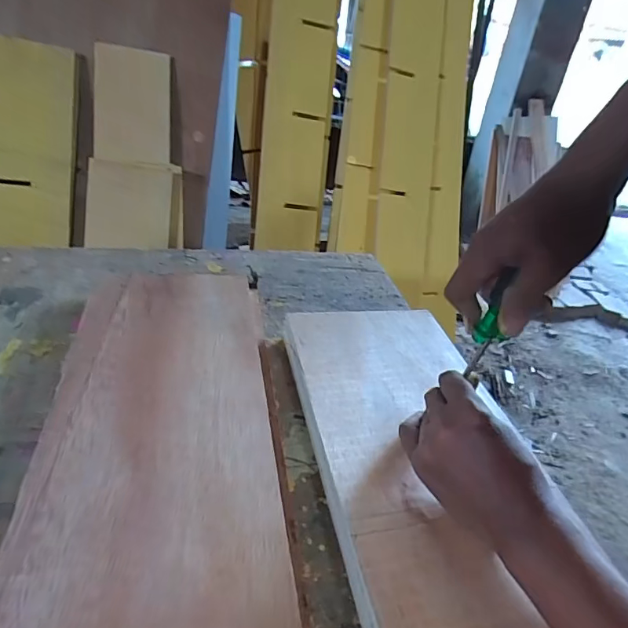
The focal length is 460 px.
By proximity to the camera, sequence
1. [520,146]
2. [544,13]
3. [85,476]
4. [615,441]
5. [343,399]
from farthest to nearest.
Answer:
[520,146]
[544,13]
[615,441]
[343,399]
[85,476]

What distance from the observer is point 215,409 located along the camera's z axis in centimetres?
45.1

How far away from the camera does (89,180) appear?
1243 mm

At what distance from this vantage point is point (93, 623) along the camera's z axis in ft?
0.950

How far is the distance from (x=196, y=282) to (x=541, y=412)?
64.47 inches

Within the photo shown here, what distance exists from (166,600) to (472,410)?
0.818 feet

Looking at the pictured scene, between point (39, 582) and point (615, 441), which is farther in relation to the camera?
point (615, 441)

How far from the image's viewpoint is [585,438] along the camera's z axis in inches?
67.11

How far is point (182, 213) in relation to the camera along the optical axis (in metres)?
1.372

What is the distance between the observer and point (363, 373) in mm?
502

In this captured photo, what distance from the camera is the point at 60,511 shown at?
0.350 m

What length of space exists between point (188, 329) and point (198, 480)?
211 mm

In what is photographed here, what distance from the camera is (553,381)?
1.957 m

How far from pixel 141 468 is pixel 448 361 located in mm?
347

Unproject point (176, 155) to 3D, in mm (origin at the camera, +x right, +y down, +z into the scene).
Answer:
(-420, -484, 1414)

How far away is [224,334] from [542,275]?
1.162 ft

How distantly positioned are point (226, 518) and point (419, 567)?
149 millimetres

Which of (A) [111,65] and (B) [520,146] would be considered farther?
(B) [520,146]

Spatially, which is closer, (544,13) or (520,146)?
(544,13)

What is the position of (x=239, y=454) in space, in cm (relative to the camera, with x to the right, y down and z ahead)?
(-6.5, 12.3, 40.4)

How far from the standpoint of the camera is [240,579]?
31.9cm

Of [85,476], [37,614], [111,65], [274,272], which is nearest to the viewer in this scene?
[37,614]

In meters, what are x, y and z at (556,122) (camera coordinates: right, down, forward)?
(1.325, -1.044, 2.471)
